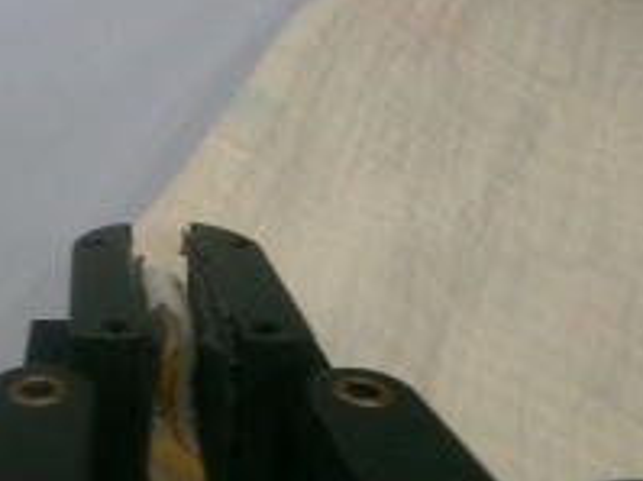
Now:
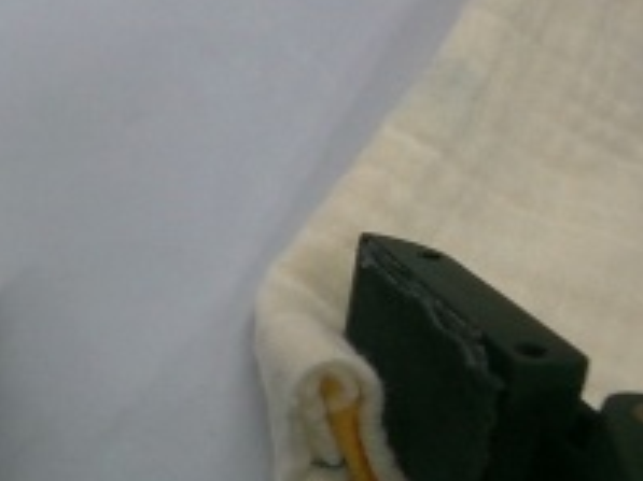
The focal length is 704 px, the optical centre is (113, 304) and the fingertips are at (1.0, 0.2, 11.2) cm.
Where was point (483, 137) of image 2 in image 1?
[286, 147]
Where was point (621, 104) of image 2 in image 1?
[391, 133]
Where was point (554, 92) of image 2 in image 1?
[340, 118]
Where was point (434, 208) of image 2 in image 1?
[253, 201]
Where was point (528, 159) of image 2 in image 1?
[325, 167]
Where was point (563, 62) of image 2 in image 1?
[344, 97]
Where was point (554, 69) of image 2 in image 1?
[338, 101]
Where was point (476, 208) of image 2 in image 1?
[287, 203]
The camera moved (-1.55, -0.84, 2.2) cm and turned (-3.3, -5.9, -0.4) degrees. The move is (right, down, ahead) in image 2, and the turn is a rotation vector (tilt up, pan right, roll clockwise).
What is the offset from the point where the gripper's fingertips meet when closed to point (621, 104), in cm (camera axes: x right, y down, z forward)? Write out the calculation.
Same point in image 1: (391, 133)
Lens distortion: small
Without the rotation = (391, 133) rotated by (3.3, 5.9, 0.4) degrees = (486, 82)
Shift in x = 486 − 621 = -135 px
Pixels from centre = 486 − 113 = 373 px
Depth = (focal length × move right − pixels from centre × move ahead) / shift = (704 × (-1.55) − 373 × 2.2) / (-135) = (-1091.2 − 820.6) / (-135) = -1911.8 / (-135) = 14.2 cm
Right of the camera = (x − centre x) × depth / focal length = (621 − 113) × 14.2 / 704 = 10.2 cm
Down from the camera = (y − centre y) × depth / focal length = (104 − 304) × 14.2 / 704 = -4.0 cm
Offset = (right, down, depth) − fingertips = (10.2, -4.0, 14.2) − (1.0, 0.2, 11.2) = (9.2, -4.2, 3.0) cm
Would the fingertips close on that exact spot? no
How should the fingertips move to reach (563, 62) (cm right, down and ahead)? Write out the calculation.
Same point in image 1: (344, 97)
Lens distortion: small
Without the rotation = (344, 97) rotated by (3.3, 5.9, 0.4) degrees = (435, 44)
Shift in x = 435 − 563 = -128 px
Pixels from centre = 435 − 113 = 322 px
Depth = (focal length × move right − pixels from centre × move ahead) / shift = (704 × (-1.55) − 322 × 2.2) / (-128) = (-1091.2 − 708.4) / (-128) = -1799.6 / (-128) = 14.1 cm
Right of the camera = (x − centre x) × depth / focal length = (563 − 113) × 14.1 / 704 = 9.0 cm
Down from the camera = (y − centre y) × depth / focal length = (62 − 304) × 14.1 / 704 = -4.8 cm
Offset = (right, down, depth) − fingertips = (9.0, -4.8, 14.1) − (1.0, 0.2, 11.2) = (8.0, -5.0, 2.9) cm
Would the fingertips close on that exact spot? no
